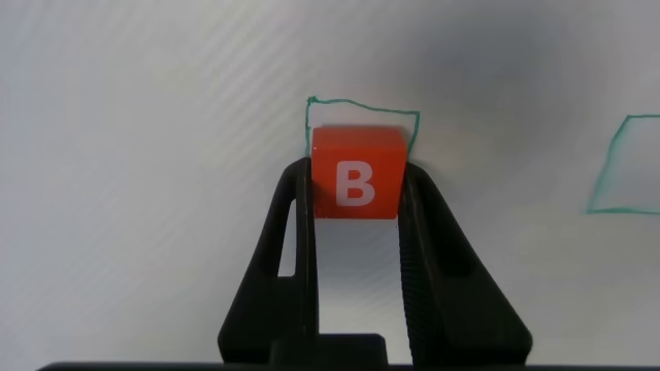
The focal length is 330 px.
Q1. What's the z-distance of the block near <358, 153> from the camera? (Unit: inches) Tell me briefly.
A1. The range from the camera to the block near <358, 153> is 4.1 inches.

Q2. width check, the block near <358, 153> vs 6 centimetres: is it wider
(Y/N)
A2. N

